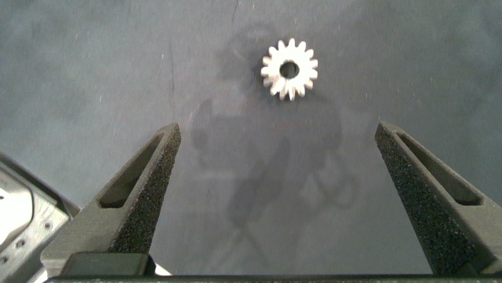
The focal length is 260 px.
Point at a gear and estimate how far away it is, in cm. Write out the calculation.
Location: (288, 71)
Endpoints: (261, 69), (314, 69)
Size in pixels = 314 - 261 = 53 px
True size ≈ 3.9 cm
Depth = focal length · true size / size in pixels = 260 · 3.9 / 53 = 19.1 cm
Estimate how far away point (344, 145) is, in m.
0.234
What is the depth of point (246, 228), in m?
0.268
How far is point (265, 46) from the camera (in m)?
0.208
